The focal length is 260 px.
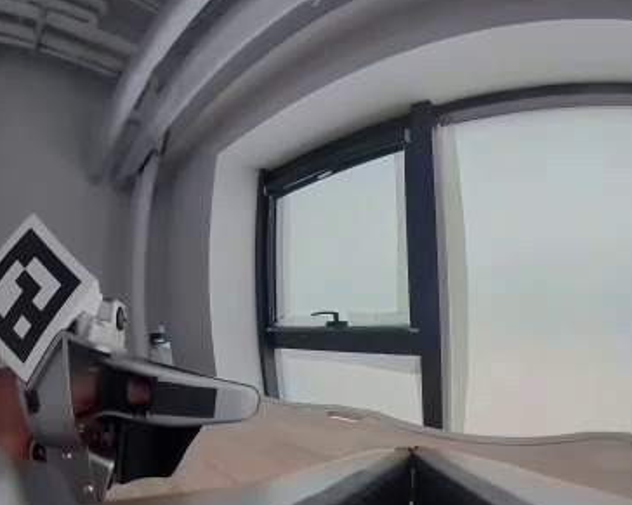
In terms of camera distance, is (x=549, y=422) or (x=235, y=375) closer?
(x=549, y=422)

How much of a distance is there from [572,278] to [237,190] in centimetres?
151.0

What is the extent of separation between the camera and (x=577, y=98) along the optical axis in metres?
0.586

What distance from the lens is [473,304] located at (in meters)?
0.764

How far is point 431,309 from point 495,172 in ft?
1.798

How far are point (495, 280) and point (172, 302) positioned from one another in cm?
168.9

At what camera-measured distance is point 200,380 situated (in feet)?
0.505

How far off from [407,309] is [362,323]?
219mm

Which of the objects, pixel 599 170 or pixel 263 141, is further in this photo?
pixel 263 141

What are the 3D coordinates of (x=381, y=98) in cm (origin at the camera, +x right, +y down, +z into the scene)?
(20.5, -59.1, 95.4)

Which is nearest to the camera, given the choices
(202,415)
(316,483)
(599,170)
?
(316,483)

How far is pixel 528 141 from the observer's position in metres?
0.723

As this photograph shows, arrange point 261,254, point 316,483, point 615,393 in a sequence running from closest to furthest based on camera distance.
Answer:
point 316,483, point 615,393, point 261,254

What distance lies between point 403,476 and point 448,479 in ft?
0.076

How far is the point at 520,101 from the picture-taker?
2.363ft

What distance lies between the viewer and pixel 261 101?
3.943ft

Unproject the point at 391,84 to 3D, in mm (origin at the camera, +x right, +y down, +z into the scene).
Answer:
(220, -604, 872)

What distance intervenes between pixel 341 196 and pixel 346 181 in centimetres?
7.3

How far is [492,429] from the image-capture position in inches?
24.43

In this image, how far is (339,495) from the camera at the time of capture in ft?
0.192

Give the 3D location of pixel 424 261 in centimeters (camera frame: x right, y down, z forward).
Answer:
(34.7, 1.9, 81.2)

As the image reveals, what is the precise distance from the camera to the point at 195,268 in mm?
1376

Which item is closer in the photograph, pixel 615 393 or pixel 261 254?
pixel 615 393
